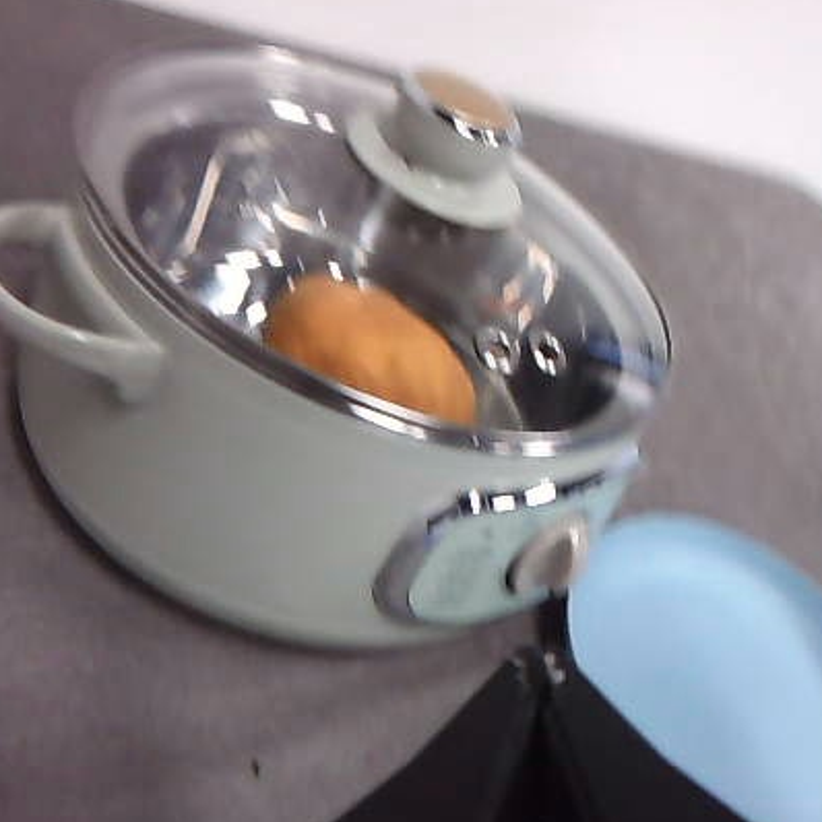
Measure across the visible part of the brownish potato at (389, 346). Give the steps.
Actual size ≈ 8.3 cm
Endpoints: (273, 303), (469, 376)
Size in the image = √((469 − 273)² + (376 − 303)²) = 209 px
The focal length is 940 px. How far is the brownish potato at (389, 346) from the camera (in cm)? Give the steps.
Distance = focal length × actual size / size in the image = 940 × 8.3 / 209 = 37.3 cm
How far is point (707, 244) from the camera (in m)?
0.89
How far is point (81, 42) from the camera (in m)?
0.63
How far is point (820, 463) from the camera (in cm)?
68.7
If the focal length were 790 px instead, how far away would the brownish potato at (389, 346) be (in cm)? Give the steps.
Distance = focal length × actual size / size in the image = 790 × 8.3 / 209 = 31.4 cm
